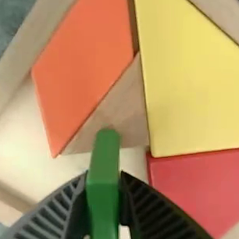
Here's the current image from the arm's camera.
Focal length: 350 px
<question>How far from the camera would you say the wooden tray located at (5,84) is? Tell me briefly.</question>
<answer>Roughly 121mm from the viewpoint.</answer>
<question>Which of pixel (136,176) and pixel (116,233) is at the front, depth-wise? Tell me briefly.</question>
<answer>That's pixel (116,233).</answer>
<question>What's the distance to pixel (93,33) from the camera position? Tell me briefly.</question>
<answer>Maybe 113mm.</answer>
<question>Pixel (29,232) or pixel (132,179): which one is farther away from the camera? Tell me briefly.</question>
<answer>Pixel (132,179).</answer>
<question>Given 63mm, is pixel (157,194) nearer the camera than that? Return a boolean.</question>
<answer>false</answer>
